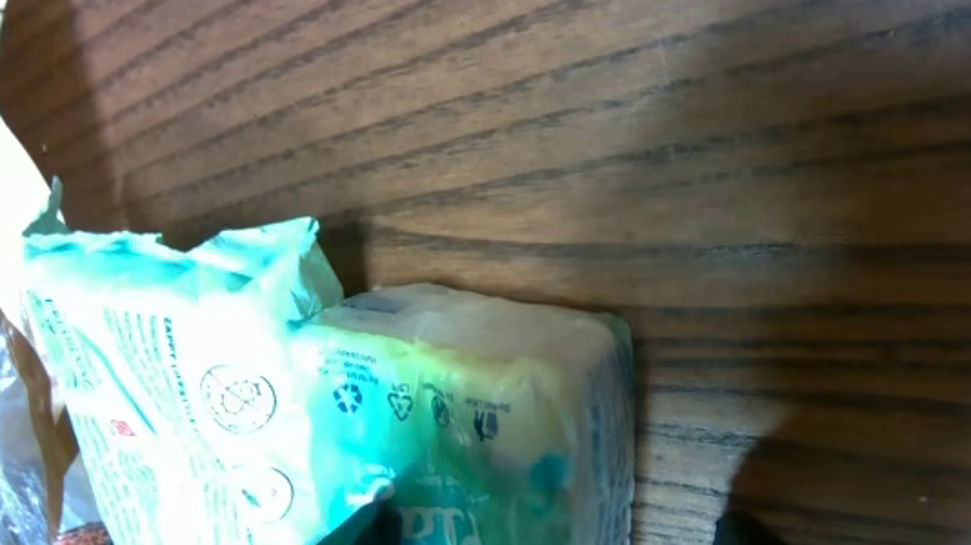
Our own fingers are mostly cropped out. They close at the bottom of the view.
For alignment with the tissue packet at pixel <470, 387>, the direction of travel is left.
In the wrist camera image, the vertical offset of the tissue packet at pixel <470, 387> from the gripper's pointing line is 3.0 cm up.
